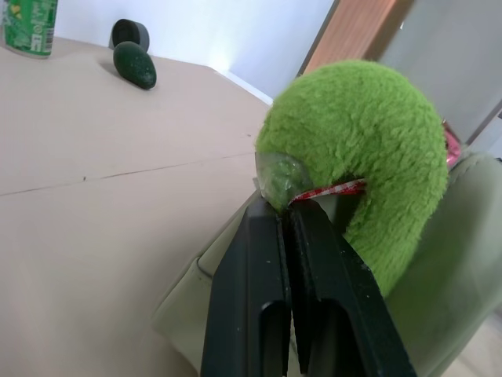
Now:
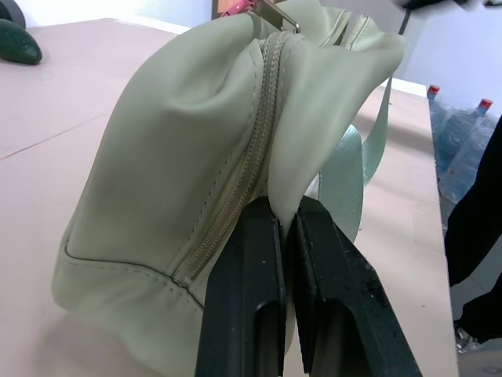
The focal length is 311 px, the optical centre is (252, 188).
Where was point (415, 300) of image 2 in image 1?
out of view
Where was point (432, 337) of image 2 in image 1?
out of view
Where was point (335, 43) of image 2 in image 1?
out of view
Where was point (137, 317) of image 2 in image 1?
out of view
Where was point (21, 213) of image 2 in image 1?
[119, 242]
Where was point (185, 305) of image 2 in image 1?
out of view
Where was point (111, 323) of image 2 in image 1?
out of view
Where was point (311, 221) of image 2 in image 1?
on the gripper
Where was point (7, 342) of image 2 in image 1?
out of view
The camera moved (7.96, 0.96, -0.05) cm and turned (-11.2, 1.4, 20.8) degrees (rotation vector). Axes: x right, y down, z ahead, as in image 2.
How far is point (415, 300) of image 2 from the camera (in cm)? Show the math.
In image 1: out of view, so can't triangulate
Depth by eye ≈ 20.6 cm
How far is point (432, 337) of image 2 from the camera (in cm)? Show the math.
In image 1: out of view, so can't triangulate
Depth by eye ≈ 18.5 cm
